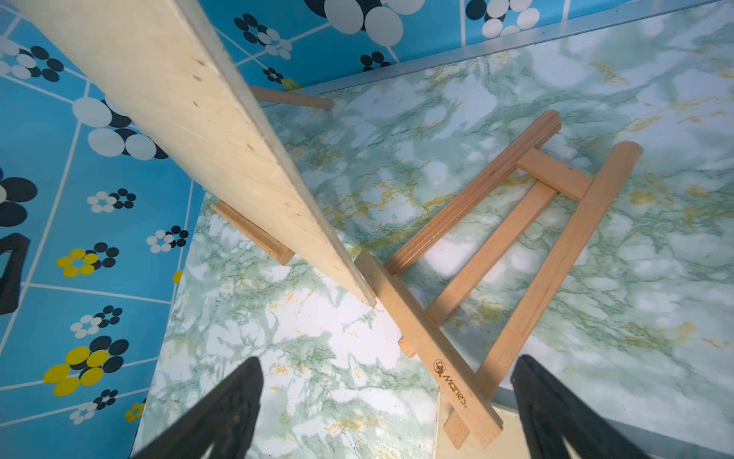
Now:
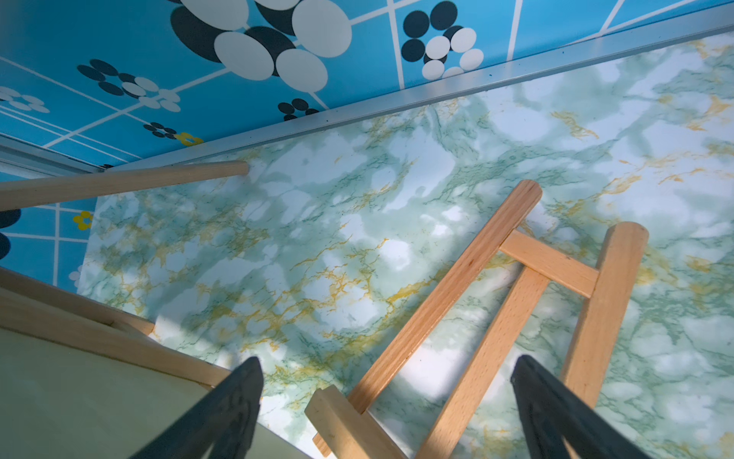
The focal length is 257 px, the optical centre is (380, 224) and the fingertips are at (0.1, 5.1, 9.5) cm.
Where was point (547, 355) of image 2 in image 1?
[544, 253]
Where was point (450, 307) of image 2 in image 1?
[469, 209]
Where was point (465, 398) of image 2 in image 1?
[469, 272]
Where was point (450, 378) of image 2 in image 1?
[462, 262]
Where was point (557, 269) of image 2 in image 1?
[559, 177]
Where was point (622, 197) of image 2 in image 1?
[639, 134]
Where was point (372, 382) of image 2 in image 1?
[401, 256]
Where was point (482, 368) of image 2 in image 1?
[487, 253]
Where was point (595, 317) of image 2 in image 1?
[582, 212]
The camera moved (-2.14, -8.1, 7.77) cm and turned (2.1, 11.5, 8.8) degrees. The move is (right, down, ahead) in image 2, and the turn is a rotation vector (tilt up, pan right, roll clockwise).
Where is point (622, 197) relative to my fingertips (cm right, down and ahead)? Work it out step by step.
In image 1: (639, 134)
Lens distortion: small
Corrected for the turn = (639, 134) rotated by (-2.1, -11.5, -8.8) degrees = (537, 128)
Parallax in x = 537 − 622 = -85 px
Pixels from centre = 537 − 380 = 157 px
Depth = (focal length × move right − pixels from centre × move ahead) ÷ parallax = (257 × (-2.14) − 157 × 7.77) ÷ (-85) = (-549.98 − 1219.89) ÷ (-85) = -1769.87 ÷ (-85) = 20.8 cm
Right of the camera = (x − centre x) × depth ÷ focal length = (622 − 380) × 20.8 ÷ 257 = 19.6 cm
Down from the camera = (y − centre y) × depth ÷ focal length = (197 − 224) × 20.8 ÷ 257 = -2.2 cm
From the fingertips = (right, down, depth) − fingertips = (19.6, -2.2, 20.8) − (0.1, 5.1, 9.5) = (19.5, -7.3, 11.3) cm
Between the fingers? no
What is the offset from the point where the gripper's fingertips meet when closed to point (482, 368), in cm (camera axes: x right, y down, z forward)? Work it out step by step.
In image 1: (487, 253)
Lens distortion: small
Corrected for the turn = (487, 253) rotated by (-2.1, -11.5, -8.8) degrees = (434, 249)
Parallax in y = 249 − 368 = -119 px
Pixels from centre = 249 − 224 = 25 px
Depth = (focal length × move down − pixels from centre × move ahead) ÷ parallax = (257 × (-8.1) − 25 × 7.77) ÷ (-119) = (-2081.7 − 194.25) ÷ (-119) = -2275.95 ÷ (-119) = 19.1 cm
Right of the camera ≈ 7.5 cm
Down from the camera ≈ 10.0 cm
From the fingertips = (right, down, depth) − fingertips = (7.5, 10.0, 19.1) − (0.1, 5.1, 9.5) = (7.4, 4.9, 9.6) cm
Between the fingers? no
